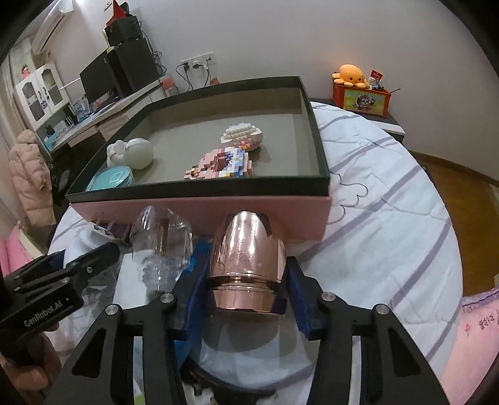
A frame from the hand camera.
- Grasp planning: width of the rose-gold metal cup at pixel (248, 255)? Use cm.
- Something like 4.1 cm.
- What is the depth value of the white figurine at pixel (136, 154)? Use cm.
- Its depth is about 20.5 cm.
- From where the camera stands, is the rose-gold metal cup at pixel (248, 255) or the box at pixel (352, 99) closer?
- The rose-gold metal cup, it seems.
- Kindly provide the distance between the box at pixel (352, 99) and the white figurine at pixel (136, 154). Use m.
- About 1.067 m.
